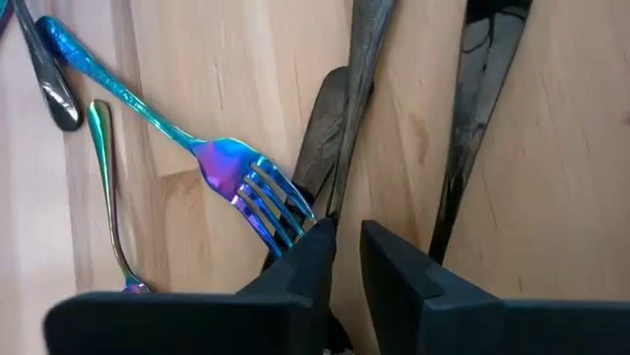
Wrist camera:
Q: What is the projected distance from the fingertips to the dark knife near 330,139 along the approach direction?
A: 1.0 centimeters
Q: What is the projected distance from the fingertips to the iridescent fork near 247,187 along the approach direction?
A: 1.7 centimeters
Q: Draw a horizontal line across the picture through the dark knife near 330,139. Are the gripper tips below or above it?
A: below
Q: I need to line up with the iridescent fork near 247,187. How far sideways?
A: 3.7 centimeters to the left
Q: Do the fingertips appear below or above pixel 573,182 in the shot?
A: below
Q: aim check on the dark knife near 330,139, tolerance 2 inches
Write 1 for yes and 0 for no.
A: 1
